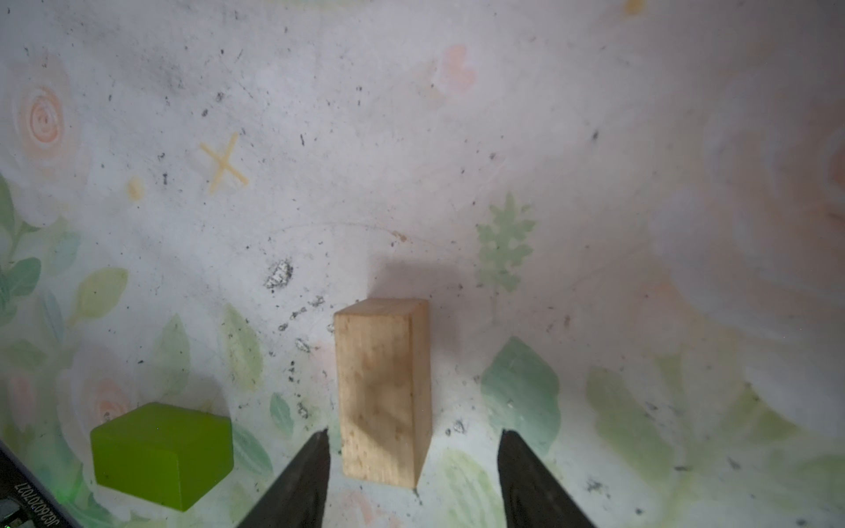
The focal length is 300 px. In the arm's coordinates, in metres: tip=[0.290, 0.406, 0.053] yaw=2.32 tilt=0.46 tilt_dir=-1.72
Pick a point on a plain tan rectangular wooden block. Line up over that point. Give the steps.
Plain tan rectangular wooden block: at (384, 393)
Where the gripper would land: (425, 418)
Offset right in the picture ~ -0.014 m
Offset up in the picture ~ 0.010 m
Picture right, in the arm's axes = (cos(yaw), sin(yaw)) = (cos(2.32), sin(2.32)) = (-0.681, 0.732)
Picture up, in the arm's axes = (-sin(yaw), cos(yaw)) = (-0.732, -0.681)
Move = offset right * picture right + offset up * picture up = -0.014 * (-0.681, 0.732) + 0.010 * (-0.732, -0.681) = (0.002, -0.017) m
Target = tip + move = (0.290, 0.406) + (0.002, -0.017) = (0.292, 0.389) m
Distance to move = sqrt(0.002**2 + (-0.017)**2) = 0.017 m
Lined up before moving (within 0.02 m)? 0.017 < 0.02, so yes
